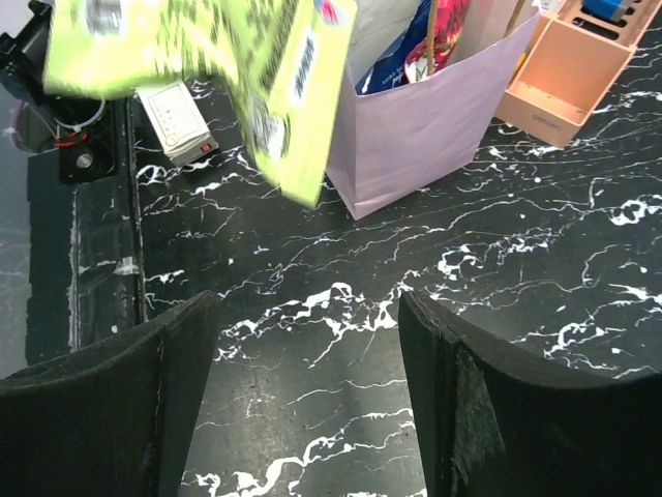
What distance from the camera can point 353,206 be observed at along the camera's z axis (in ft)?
1.381

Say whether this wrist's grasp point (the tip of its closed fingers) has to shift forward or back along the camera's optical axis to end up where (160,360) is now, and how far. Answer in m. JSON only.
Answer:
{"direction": "back", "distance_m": 0.053}

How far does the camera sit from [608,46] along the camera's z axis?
1.290 ft

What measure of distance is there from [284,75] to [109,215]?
41.3 centimetres

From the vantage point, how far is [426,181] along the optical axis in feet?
1.449

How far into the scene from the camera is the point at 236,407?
0.388m

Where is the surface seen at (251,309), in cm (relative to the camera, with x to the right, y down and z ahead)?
(-8.2, 5.8, 41.9)

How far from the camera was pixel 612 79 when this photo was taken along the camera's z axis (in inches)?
15.57

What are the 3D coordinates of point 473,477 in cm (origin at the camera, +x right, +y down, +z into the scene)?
(3.0, 4.8, 8.5)

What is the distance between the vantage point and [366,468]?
1.188 ft

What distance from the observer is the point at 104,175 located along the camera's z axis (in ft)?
1.597

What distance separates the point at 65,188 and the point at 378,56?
397 mm

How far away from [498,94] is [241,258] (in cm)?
29.1

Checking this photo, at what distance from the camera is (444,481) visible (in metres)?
0.104

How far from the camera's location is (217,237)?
45.0 cm

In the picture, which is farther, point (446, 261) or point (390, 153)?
point (446, 261)

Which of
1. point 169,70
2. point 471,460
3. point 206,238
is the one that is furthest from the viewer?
point 206,238

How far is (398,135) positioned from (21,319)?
1.432 ft

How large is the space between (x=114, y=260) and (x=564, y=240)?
0.486 metres

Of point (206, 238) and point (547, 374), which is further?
point (206, 238)

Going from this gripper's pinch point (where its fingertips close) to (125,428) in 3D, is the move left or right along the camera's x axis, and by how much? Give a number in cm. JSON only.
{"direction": "left", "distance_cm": 3.2}

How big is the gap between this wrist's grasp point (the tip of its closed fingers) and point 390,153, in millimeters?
215

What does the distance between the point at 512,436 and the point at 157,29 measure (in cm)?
12.6

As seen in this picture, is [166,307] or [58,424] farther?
[166,307]

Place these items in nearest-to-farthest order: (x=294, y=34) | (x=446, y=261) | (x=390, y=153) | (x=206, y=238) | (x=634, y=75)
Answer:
(x=294, y=34)
(x=390, y=153)
(x=446, y=261)
(x=206, y=238)
(x=634, y=75)

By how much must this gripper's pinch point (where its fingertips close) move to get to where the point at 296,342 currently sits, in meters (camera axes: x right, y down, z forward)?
(-0.027, 0.072, 0.256)

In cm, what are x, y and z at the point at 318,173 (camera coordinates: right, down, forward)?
(-0.5, -3.1, 15.8)
